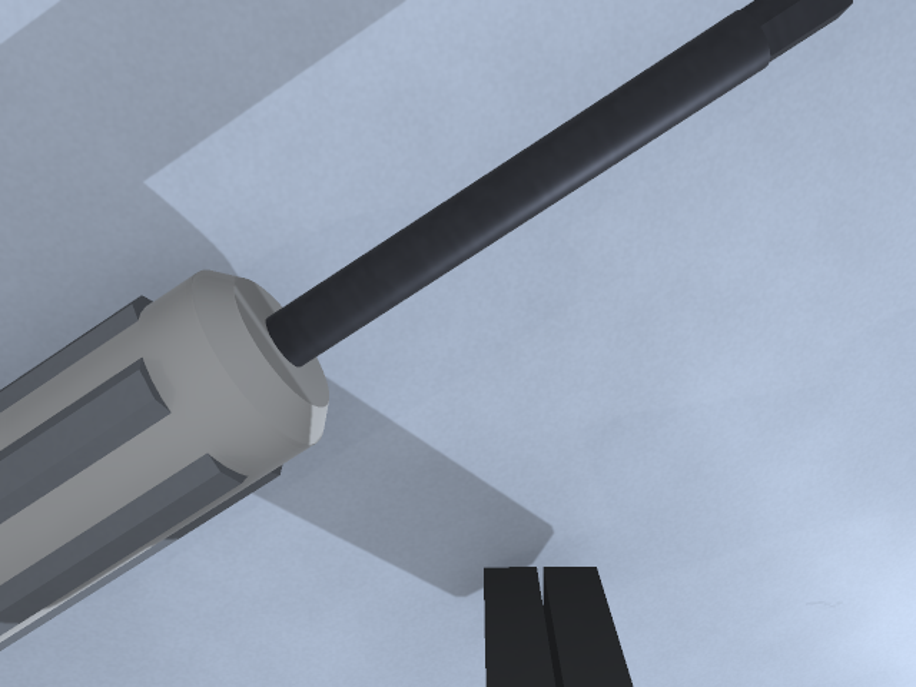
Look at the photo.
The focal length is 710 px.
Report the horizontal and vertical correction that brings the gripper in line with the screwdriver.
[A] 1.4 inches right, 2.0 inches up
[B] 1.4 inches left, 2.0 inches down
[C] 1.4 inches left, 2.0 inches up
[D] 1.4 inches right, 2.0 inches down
C
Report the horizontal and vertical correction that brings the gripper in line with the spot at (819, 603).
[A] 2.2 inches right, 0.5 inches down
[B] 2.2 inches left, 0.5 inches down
A
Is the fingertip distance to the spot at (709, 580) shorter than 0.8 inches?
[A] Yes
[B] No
B
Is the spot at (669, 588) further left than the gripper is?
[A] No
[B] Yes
A
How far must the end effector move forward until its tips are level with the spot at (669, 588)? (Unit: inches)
0.4 inches.
